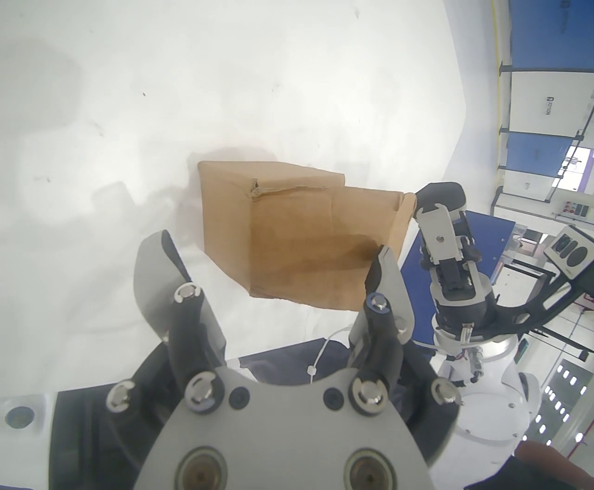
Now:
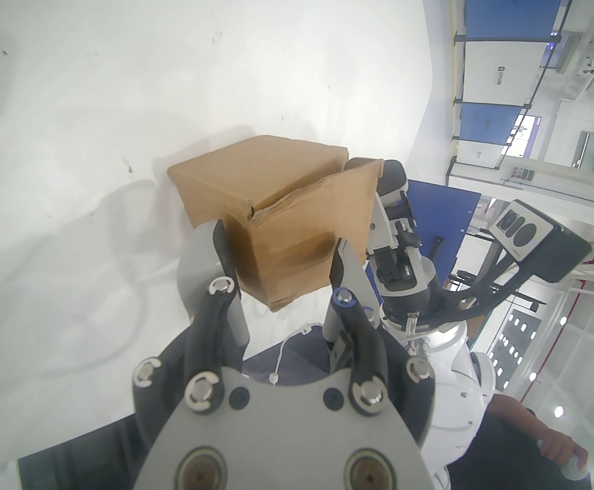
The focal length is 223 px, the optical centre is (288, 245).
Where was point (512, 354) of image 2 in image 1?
[558, 410]
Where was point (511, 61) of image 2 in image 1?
[560, 91]
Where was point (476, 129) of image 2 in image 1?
[524, 159]
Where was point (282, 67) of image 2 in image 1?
[321, 108]
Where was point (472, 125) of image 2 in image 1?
[519, 155]
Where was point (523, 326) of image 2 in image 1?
[573, 380]
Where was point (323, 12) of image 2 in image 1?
[357, 63]
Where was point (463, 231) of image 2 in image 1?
[496, 259]
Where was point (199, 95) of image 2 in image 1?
[257, 130]
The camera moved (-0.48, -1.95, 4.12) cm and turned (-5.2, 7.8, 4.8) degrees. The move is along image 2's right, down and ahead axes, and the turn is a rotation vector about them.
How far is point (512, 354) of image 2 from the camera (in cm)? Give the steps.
In image 1: (558, 410)
Lens distortion: too large to triangulate
Estimated depth ≈ 427.2 cm
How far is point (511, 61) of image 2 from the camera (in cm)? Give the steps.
In image 1: (560, 91)
Lens distortion: too large to triangulate
Estimated depth ≈ 255.6 cm
